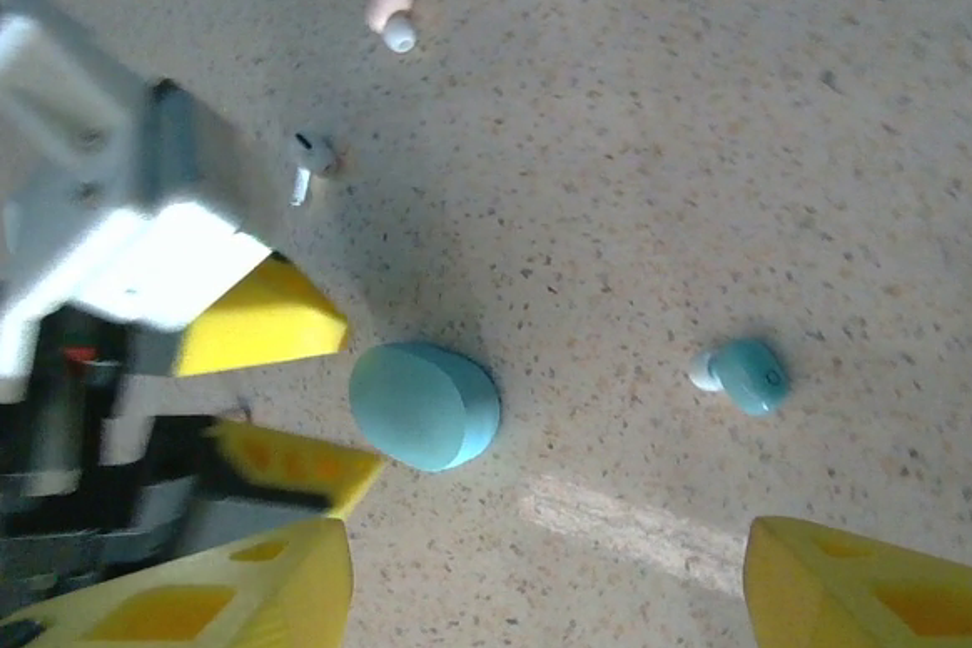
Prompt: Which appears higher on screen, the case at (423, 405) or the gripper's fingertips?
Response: the case at (423, 405)

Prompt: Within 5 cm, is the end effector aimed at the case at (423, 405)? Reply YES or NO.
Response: NO

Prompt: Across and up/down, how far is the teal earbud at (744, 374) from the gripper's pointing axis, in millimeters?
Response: right 54 mm, down 22 mm

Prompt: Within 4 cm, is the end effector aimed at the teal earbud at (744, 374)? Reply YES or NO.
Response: NO

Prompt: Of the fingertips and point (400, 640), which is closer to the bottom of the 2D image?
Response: point (400, 640)

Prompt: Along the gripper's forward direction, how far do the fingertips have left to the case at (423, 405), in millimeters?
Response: about 121 mm

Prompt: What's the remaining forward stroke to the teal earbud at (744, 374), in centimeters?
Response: about 8.2 cm

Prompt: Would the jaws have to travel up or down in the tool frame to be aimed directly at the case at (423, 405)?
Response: down

